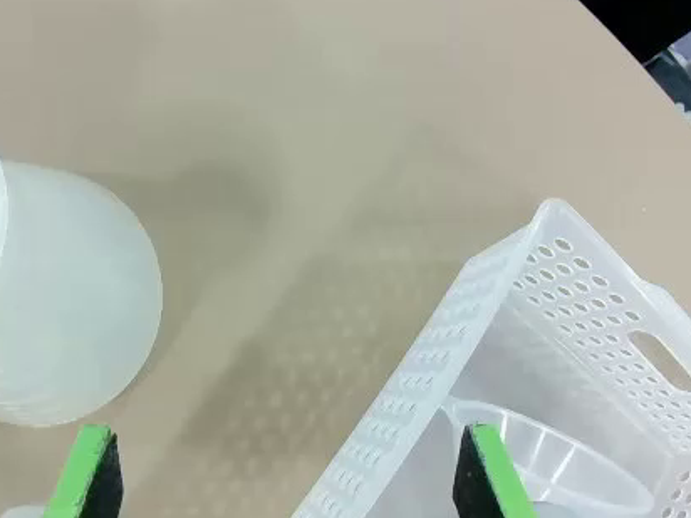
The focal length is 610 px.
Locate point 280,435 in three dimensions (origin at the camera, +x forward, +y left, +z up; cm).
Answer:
(25.8, 2.8, -7.8)

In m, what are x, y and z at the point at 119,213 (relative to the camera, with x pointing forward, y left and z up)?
(0.229, 0.089, 0.018)

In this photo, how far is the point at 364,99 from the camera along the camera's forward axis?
0.292 metres

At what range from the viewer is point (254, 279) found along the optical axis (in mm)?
264

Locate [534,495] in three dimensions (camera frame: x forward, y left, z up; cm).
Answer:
(29.3, -10.2, -12.3)

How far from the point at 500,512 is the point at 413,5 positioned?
0.275m

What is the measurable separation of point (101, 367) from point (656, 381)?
0.853ft

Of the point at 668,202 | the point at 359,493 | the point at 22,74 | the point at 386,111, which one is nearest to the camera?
the point at 359,493

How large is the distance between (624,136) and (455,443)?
0.687 feet

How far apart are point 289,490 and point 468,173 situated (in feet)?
0.579

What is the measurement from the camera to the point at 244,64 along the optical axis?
27.6cm

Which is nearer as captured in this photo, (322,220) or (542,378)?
(322,220)

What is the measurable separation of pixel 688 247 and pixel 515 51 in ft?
0.542

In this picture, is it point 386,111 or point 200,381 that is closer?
point 200,381

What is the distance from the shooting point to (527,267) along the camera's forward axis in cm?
27.1

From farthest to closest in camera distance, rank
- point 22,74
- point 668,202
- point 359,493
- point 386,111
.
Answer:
point 668,202 > point 386,111 > point 22,74 > point 359,493

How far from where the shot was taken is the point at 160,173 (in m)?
0.258

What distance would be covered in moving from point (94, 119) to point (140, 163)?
0.099ft

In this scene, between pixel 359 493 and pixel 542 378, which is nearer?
pixel 359 493

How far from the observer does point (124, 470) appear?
0.776ft

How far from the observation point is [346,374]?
0.888 ft

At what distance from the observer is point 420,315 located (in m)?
0.285

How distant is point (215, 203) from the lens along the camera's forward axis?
0.263 metres
